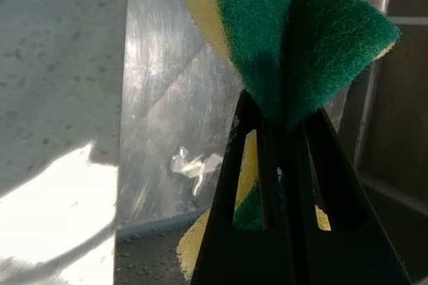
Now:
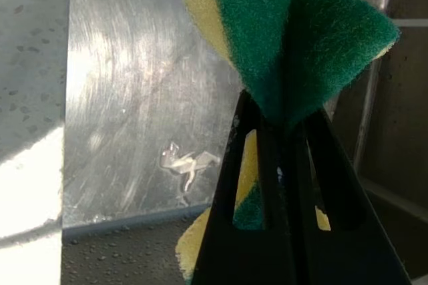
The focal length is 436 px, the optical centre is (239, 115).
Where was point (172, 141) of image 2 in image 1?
[181, 145]
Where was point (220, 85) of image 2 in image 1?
[229, 86]
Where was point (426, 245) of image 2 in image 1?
out of view
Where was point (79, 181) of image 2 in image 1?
hidden
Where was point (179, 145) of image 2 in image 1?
[188, 148]
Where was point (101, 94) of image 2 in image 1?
hidden
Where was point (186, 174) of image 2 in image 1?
[195, 178]
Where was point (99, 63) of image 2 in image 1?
hidden
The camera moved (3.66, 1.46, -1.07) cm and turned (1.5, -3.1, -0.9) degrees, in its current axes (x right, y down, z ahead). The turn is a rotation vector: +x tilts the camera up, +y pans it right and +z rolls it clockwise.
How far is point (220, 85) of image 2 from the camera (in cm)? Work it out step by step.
In image 1: (229, 86)
Lens distortion: small
Without the rotation = (229, 86) rotated by (-1.5, 3.1, 0.9) degrees = (253, 97)
Disparity in x = 253 - 220 = 33 px
Pixels from centre = 253 - 239 = 14 px
Depth = (focal length * move right - pixels from centre * move ahead) / disparity = (436 * 3.66 - 14 * (-1.07)) / 33 = (1595.76 - (-14.98)) / 33 = 1610.74 / 33 = 48.8 cm
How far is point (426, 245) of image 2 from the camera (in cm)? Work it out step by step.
In image 1: out of view, so can't triangulate
Depth by eye ≈ 51.4 cm
